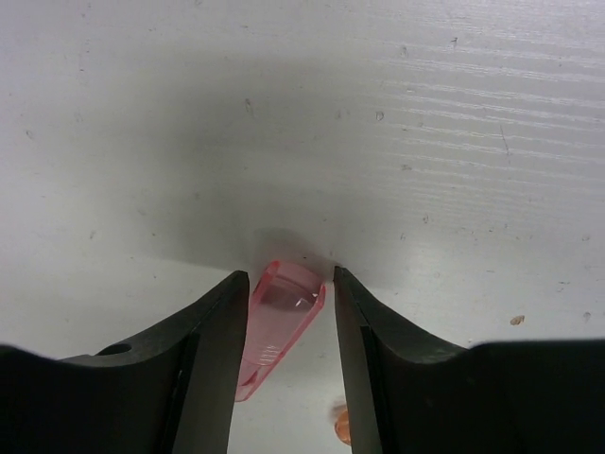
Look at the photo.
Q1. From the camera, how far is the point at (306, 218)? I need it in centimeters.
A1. 14.2 cm

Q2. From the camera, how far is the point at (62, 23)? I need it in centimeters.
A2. 12.3 cm

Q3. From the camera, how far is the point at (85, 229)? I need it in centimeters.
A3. 16.0 cm

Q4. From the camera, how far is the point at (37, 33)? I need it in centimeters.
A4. 12.6 cm

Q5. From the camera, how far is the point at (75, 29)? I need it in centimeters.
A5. 12.3 cm

